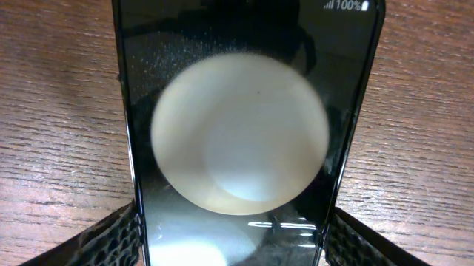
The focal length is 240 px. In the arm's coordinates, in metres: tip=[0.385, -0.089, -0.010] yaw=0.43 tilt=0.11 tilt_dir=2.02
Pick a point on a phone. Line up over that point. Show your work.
Phone: at (316, 34)
Where the gripper would land: (234, 218)
Gap right in the picture ≈ 0.021 m
Gap up in the picture ≈ 0.067 m
Picture right, in the arm's axes = (cos(yaw), sin(yaw)) = (cos(0.43), sin(0.43)) = (0.909, 0.417)
Picture up, in the arm's axes = (-sin(yaw), cos(yaw)) = (-0.417, 0.909)
Move = gap right · picture right + gap up · picture up = 0.021 · (0.909, 0.417) + 0.067 · (-0.417, 0.909) = (-0.009, 0.070) m
Goal = tip + move = (0.385, -0.089) + (-0.009, 0.070) = (0.376, -0.019) m
Length of the move = √((-0.009)² + 0.070²) = 0.071 m
Lined up to begin with (within 0.02 m)? 0.071 ≥ 0.02, so no
